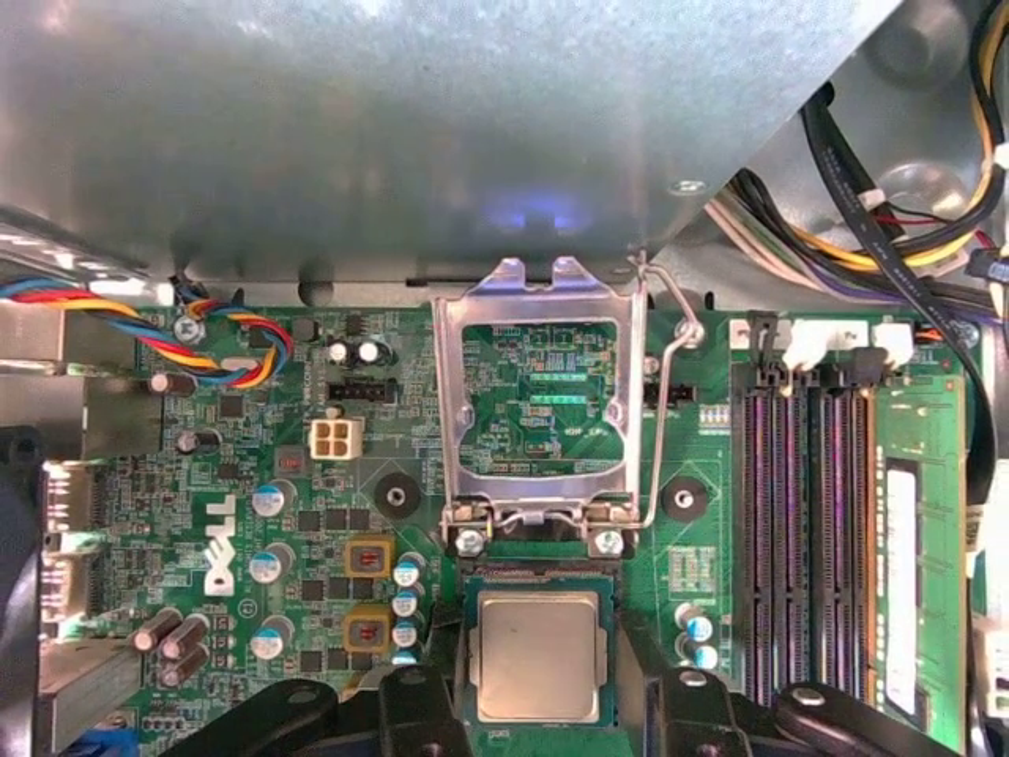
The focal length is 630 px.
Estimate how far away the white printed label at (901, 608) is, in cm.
14.1
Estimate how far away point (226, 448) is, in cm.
16.3
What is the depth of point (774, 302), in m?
0.17
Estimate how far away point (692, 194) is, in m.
0.10
